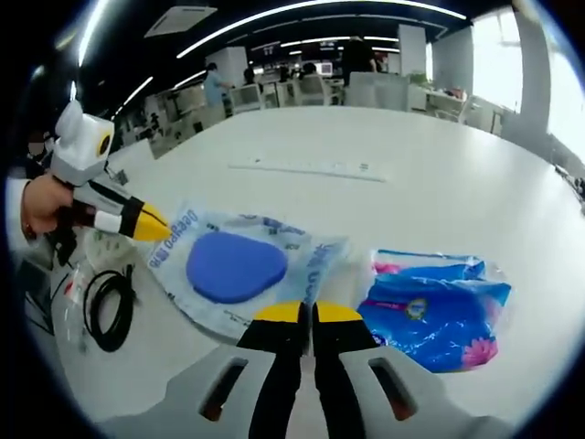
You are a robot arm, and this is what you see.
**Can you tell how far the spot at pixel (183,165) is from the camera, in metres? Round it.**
It's 0.43 metres away.

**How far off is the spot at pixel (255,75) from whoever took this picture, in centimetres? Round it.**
232 centimetres from the camera.

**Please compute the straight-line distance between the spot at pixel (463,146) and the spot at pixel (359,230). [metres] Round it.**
Just about 0.45 metres.

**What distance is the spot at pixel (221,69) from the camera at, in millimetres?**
That's 3610 millimetres.

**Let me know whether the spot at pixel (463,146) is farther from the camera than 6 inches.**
Yep

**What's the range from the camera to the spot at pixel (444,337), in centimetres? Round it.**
Its depth is about 9 centimetres.

